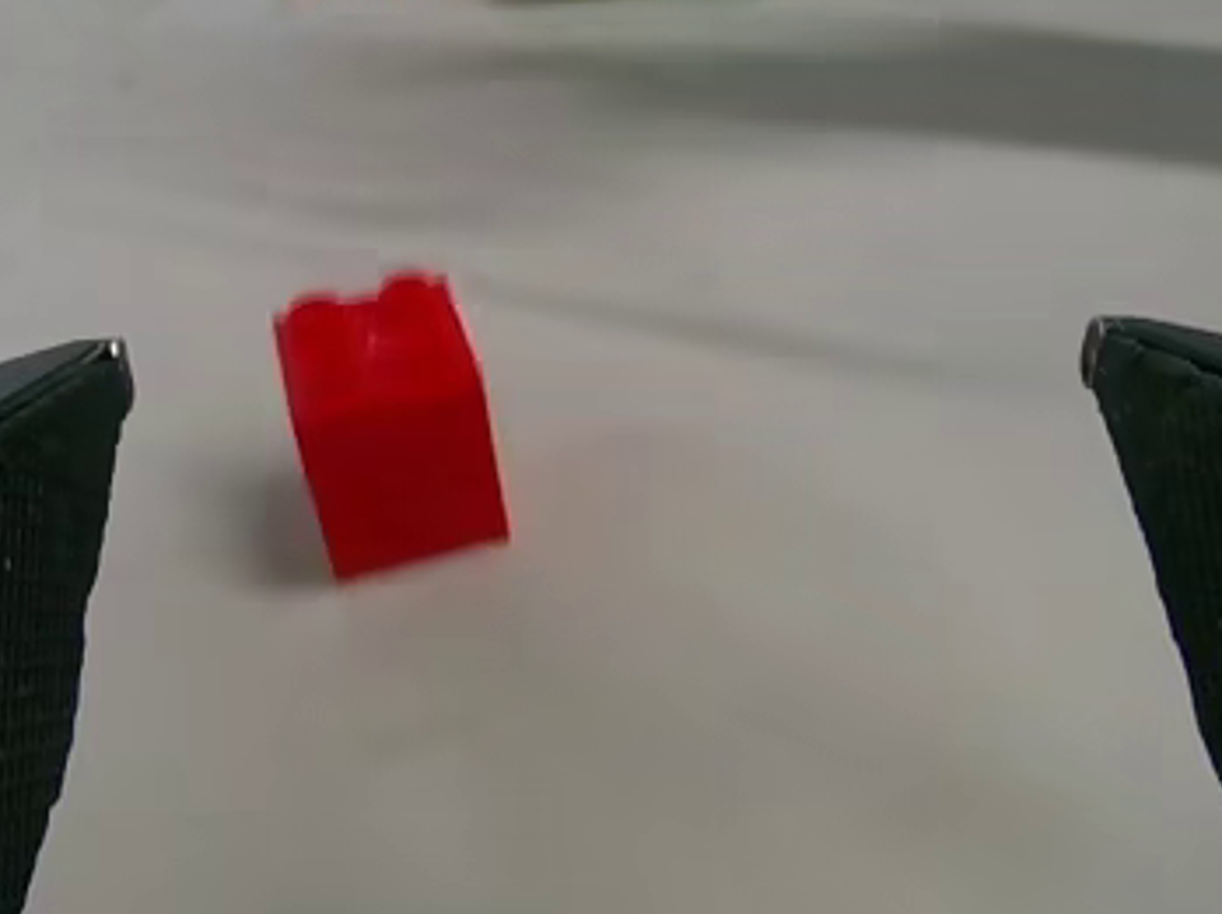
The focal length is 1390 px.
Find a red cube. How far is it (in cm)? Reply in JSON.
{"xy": [386, 376], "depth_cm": 21.8}
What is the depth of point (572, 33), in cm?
42.1
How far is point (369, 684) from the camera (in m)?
0.215
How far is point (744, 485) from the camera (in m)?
0.239
